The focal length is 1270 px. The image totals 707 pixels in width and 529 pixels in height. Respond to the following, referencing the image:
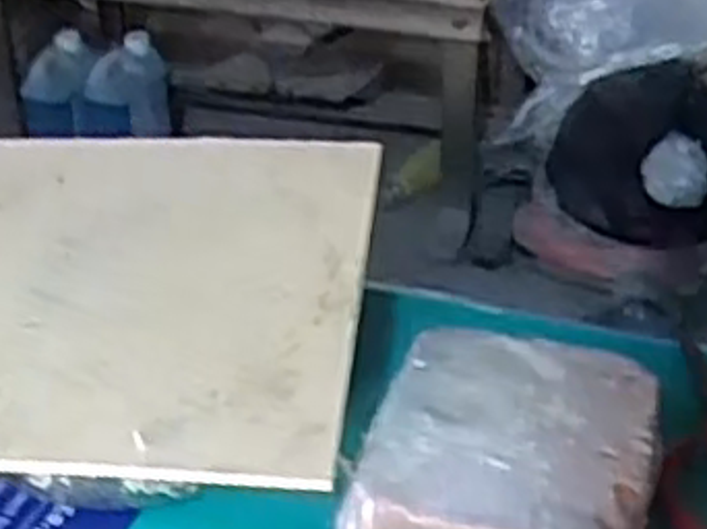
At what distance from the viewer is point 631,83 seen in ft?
6.705

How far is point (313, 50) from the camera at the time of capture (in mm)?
2353

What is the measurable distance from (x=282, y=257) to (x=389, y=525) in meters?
0.164

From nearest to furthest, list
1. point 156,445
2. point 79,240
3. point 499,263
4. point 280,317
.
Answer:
point 156,445 < point 280,317 < point 79,240 < point 499,263

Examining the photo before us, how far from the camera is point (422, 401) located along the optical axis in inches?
21.73

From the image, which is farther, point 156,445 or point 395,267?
point 395,267

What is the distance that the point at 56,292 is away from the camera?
59.4 cm

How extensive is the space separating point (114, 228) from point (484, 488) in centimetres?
25.8

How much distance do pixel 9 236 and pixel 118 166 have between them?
0.095m

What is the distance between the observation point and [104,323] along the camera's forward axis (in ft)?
1.880

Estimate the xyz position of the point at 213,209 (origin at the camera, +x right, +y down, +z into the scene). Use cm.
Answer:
(-7.3, -2.9, 66.2)

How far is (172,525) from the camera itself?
1.834ft

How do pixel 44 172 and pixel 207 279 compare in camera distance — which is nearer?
pixel 207 279

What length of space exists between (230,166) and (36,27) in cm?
197.1

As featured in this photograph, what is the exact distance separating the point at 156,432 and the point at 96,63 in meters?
1.959

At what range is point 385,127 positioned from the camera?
2.633 metres

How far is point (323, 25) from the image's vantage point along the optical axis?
2.192m

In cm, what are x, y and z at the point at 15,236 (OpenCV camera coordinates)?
(-17.3, -1.4, 63.9)

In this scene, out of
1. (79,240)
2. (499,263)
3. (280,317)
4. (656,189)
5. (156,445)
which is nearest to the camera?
(156,445)

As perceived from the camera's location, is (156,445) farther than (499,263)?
No

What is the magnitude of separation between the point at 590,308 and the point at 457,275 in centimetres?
23.4

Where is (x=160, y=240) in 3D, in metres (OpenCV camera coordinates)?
(-0.098, -0.012, 0.641)

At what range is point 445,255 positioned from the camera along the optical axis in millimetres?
2146
